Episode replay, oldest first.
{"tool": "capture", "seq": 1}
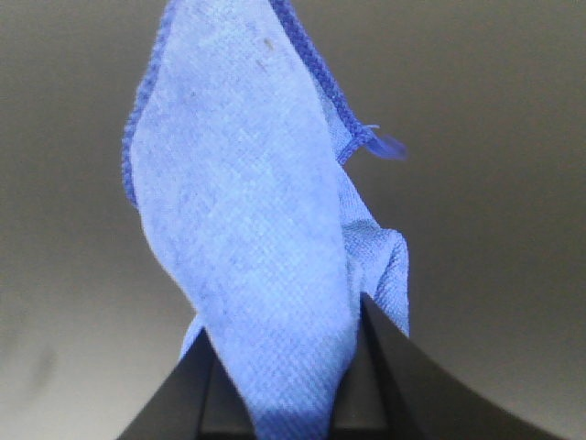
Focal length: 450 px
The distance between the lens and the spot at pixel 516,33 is 30.7 cm.
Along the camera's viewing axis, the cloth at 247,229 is 8.9 cm out.
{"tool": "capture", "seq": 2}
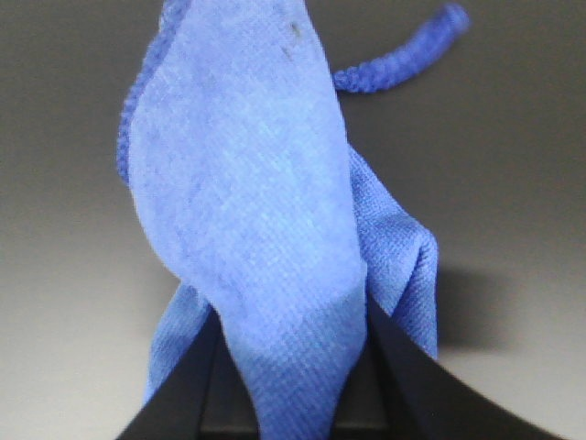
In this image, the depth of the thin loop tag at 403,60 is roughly 18.8 cm.
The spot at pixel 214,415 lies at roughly 7.3 cm from the camera.
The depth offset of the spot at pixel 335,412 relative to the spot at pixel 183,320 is -6.6 cm.
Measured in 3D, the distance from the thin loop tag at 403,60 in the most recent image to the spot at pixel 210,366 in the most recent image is 15.0 cm.
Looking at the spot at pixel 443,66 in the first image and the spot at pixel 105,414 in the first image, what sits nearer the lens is the spot at pixel 105,414 in the first image.
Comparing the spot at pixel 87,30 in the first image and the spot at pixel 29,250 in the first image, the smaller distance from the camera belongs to the spot at pixel 29,250 in the first image.
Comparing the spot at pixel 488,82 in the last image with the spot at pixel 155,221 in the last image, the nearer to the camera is the spot at pixel 155,221 in the last image.
